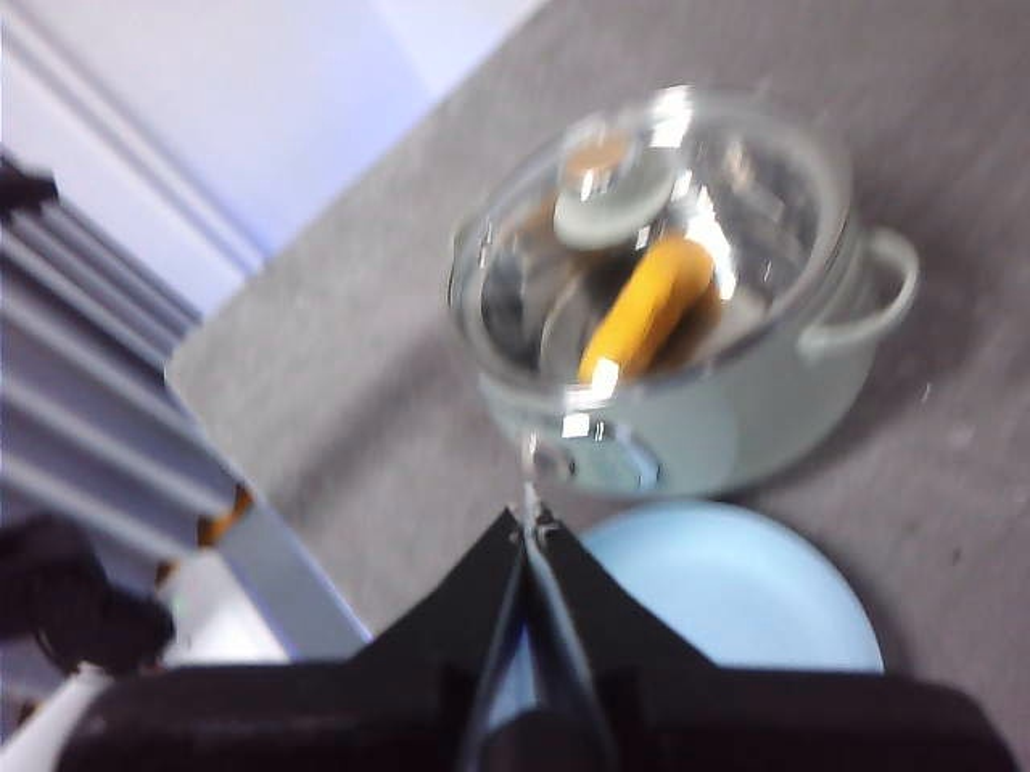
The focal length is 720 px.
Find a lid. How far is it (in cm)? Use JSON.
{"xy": [699, 240], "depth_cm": 50.5}
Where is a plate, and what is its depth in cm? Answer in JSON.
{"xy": [720, 571], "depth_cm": 41.9}
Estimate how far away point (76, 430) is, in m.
1.401
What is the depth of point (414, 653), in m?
0.080
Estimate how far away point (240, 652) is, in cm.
54.0
